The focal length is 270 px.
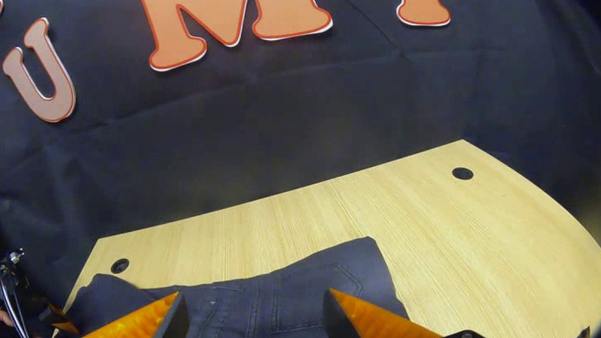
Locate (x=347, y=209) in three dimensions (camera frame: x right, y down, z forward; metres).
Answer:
(0.099, 0.092, 0.546)

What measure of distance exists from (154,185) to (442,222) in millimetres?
641

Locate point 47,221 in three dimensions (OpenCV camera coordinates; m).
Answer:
(-0.788, 0.180, 0.542)

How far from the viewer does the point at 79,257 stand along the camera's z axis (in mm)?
580

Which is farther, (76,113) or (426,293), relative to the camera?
(76,113)

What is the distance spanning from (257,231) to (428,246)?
33.9cm

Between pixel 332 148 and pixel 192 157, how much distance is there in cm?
31.6

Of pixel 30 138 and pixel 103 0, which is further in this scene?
pixel 30 138

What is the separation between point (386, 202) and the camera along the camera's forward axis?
0.539 meters

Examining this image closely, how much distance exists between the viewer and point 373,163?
0.656 m

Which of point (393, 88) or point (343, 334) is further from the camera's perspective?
point (393, 88)

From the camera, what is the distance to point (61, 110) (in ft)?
1.398

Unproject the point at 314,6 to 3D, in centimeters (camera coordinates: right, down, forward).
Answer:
(4.5, -34.7, 41.9)

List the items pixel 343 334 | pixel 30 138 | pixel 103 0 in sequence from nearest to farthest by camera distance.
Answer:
pixel 343 334 → pixel 103 0 → pixel 30 138

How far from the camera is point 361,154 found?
2.081 ft

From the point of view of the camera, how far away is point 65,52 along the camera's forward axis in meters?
0.349

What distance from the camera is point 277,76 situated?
49.1 centimetres

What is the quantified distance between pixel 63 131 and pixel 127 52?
0.294 metres

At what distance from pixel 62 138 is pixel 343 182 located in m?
0.721

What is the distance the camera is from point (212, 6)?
0.384m

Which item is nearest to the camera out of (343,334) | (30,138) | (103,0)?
(343,334)

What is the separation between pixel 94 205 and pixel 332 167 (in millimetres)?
663

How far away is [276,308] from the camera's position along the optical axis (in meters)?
0.306
